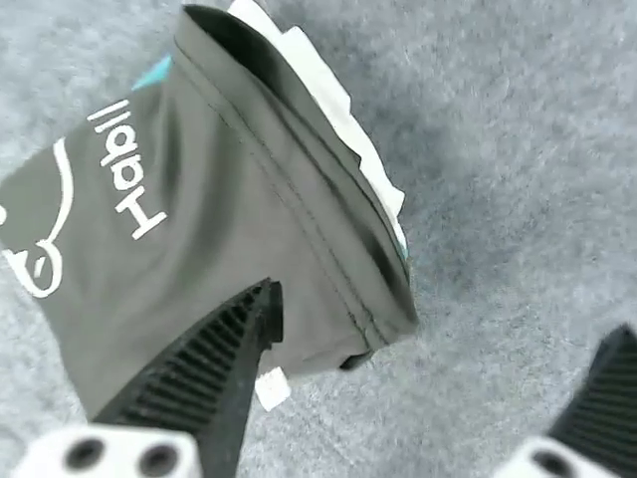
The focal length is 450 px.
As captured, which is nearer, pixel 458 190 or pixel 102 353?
pixel 102 353

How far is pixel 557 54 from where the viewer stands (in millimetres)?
230

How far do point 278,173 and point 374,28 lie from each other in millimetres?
111

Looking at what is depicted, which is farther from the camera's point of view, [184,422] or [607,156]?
[607,156]

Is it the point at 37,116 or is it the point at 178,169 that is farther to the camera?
the point at 37,116

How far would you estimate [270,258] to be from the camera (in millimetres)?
185

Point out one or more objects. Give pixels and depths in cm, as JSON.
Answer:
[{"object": "teal shirt", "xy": [154, 71], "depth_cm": 20.9}, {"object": "dark shirt", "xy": [199, 199], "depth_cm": 18.4}]

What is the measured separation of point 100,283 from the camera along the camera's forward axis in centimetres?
20.4

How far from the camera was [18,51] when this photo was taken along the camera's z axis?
0.258 meters

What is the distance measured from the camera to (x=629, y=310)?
0.242m

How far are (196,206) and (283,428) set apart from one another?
15.8cm

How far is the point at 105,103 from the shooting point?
0.258m

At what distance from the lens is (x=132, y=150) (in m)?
0.193

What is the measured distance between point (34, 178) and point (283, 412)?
0.183 metres

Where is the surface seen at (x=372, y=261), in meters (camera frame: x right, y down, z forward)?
(0.023, 0.011, 0.172)

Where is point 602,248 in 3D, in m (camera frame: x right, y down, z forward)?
(0.153, 0.008, 0.239)

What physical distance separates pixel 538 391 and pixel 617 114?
0.504 ft

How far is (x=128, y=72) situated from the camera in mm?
254
